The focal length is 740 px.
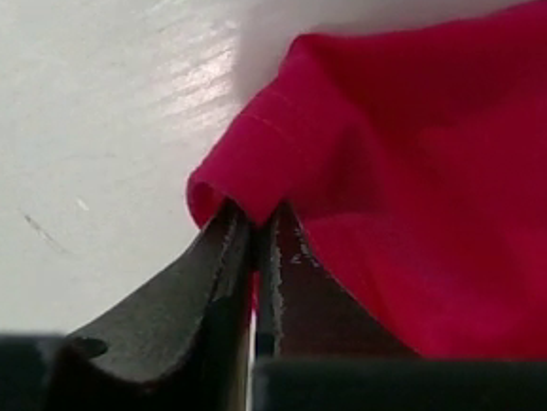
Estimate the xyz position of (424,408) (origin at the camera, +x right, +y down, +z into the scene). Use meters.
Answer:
(0.007, 0.009, 0.034)

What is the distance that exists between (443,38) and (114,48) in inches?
2.71

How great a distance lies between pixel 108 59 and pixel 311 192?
0.05m

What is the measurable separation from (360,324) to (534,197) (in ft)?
0.31

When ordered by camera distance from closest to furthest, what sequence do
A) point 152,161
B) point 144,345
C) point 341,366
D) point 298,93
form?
point 341,366, point 144,345, point 298,93, point 152,161

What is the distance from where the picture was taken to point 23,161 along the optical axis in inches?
7.06

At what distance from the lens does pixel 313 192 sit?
0.16 metres

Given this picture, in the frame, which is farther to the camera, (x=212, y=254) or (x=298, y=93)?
(x=298, y=93)

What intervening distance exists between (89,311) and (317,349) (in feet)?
0.48

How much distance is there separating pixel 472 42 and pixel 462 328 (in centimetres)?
7.5

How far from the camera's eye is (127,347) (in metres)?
0.08

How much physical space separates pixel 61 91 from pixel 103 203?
0.03 metres

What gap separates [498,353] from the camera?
0.627 ft

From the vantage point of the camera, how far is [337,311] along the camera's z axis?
89 mm

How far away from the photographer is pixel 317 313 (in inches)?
3.48

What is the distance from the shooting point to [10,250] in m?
0.20

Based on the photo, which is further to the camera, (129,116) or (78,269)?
(78,269)

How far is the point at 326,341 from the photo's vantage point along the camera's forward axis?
0.08 metres

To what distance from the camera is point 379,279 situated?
17.7cm

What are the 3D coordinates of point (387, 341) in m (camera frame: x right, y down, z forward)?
(0.012, 0.014, 0.080)

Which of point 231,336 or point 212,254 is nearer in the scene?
point 231,336

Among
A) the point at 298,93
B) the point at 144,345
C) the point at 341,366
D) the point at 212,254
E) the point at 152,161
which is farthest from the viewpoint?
the point at 152,161

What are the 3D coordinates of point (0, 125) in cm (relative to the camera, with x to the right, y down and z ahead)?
(-6.3, -1.9, 17.3)
